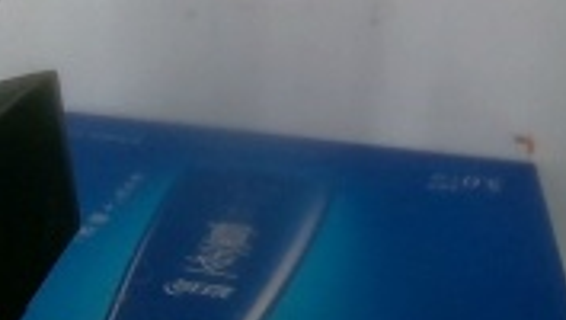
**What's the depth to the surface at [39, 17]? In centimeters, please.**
About 34.8 centimeters

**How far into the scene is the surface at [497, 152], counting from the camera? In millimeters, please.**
About 331 millimeters

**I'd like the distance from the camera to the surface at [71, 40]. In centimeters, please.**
About 35.0 centimeters

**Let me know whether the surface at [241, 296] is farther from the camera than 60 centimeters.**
No

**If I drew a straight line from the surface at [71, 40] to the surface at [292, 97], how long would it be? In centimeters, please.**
About 11.4 centimeters

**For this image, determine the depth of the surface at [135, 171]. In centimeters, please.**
About 31.0 centimeters

